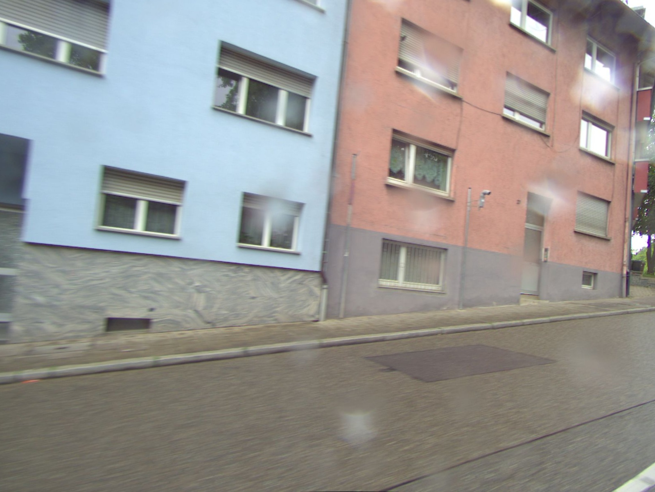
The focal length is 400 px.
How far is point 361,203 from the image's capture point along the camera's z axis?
9.55 m

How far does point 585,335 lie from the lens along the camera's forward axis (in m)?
7.46

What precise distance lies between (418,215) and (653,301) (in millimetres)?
8976

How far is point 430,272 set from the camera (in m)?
10.9

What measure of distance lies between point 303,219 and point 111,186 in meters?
3.58

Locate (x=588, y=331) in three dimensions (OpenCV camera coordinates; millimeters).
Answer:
(5299, 1655, 7846)

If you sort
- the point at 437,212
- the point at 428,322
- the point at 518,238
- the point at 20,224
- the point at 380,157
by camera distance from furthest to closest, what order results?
the point at 518,238, the point at 437,212, the point at 380,157, the point at 428,322, the point at 20,224

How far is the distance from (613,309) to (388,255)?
7.07 m

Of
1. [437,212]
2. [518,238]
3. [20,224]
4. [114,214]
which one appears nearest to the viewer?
[20,224]

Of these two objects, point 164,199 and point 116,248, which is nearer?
point 116,248

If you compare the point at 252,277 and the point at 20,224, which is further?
the point at 252,277

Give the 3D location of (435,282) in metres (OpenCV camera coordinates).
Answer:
(2.94, 0.94, 10.79)

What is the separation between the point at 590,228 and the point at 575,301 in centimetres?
354

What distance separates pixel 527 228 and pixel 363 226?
22.2ft

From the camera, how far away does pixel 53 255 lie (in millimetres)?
6804

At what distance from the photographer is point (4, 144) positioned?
24.0ft

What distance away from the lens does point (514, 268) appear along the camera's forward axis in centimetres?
1198

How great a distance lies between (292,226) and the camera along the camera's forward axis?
29.2 feet

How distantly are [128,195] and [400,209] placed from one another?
235 inches

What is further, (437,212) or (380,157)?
(437,212)

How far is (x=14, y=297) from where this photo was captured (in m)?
6.60

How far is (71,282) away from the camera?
6.98 m

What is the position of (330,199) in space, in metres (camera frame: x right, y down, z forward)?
(0.08, -1.01, 9.16)
